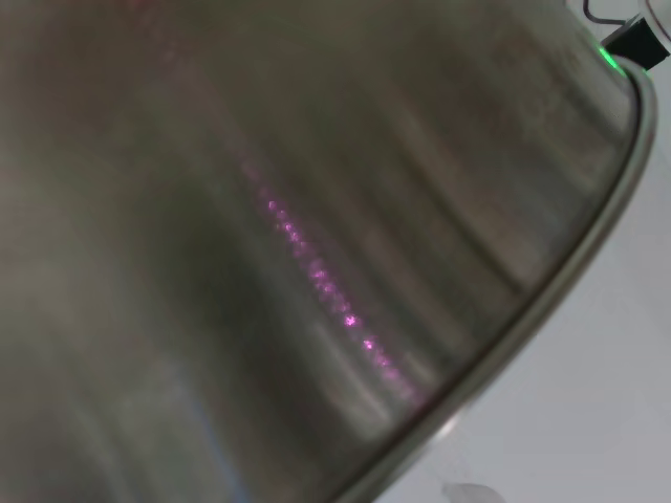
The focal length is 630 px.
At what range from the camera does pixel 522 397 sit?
44.5 cm

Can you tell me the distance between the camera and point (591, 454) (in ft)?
1.408

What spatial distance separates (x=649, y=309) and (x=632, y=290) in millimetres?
17

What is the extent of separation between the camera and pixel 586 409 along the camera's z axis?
0.439 metres

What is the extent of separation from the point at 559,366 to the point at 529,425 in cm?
4.8

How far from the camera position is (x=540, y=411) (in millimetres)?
441

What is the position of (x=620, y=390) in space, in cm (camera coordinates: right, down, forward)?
(19.0, 9.4, 44.0)

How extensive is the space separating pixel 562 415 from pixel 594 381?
0.033 m

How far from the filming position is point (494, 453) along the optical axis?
0.428 m

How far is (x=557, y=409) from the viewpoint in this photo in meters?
0.441

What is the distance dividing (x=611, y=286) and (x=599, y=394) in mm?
78

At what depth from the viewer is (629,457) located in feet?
1.398

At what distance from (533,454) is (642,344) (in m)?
0.109

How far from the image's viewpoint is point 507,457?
0.427m

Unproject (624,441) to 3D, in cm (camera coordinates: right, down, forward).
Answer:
(18.9, 12.7, 43.0)

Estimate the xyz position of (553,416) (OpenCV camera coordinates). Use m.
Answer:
(0.144, 0.112, 0.439)

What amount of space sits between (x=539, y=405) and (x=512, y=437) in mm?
30

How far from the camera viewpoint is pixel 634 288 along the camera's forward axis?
45.8cm
